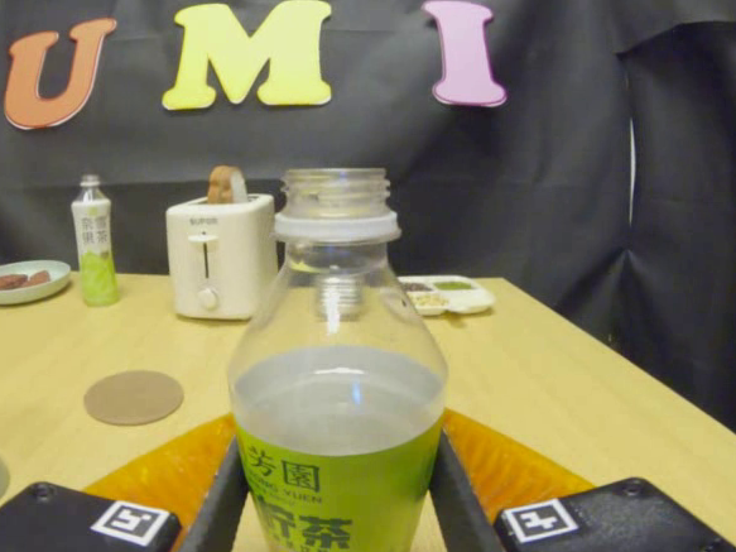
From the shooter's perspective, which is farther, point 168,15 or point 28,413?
point 168,15

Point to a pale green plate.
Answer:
(22,281)

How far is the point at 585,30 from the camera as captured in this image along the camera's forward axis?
69.6cm

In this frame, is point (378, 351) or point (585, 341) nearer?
point (378, 351)

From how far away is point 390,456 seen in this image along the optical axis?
9.6 centimetres

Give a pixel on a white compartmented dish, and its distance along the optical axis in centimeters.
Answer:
(450, 296), 57.8 centimeters

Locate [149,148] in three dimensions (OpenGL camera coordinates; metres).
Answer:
(-0.438, 0.290, -0.696)

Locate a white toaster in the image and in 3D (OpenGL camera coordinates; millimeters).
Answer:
(220, 257), at (-187, 26, -494)

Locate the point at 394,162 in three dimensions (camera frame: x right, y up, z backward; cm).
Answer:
(5.4, 25.3, -76.6)

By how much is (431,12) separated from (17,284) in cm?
103.9

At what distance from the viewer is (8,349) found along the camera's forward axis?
340 millimetres

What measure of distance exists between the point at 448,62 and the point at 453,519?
0.872 m

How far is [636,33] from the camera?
2.010 ft

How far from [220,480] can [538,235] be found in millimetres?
853

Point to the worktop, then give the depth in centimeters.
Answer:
[53, 355], 35.6 centimeters

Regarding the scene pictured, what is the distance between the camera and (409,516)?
0.112 m

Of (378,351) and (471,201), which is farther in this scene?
(471,201)

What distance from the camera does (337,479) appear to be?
0.309ft

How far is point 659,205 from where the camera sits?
71.3cm

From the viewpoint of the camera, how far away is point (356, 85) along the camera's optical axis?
2.390ft

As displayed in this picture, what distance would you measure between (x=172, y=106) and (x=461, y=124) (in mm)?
596

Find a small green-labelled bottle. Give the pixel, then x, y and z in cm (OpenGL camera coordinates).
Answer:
[96, 243], at (-40.3, 5.0, -50.7)
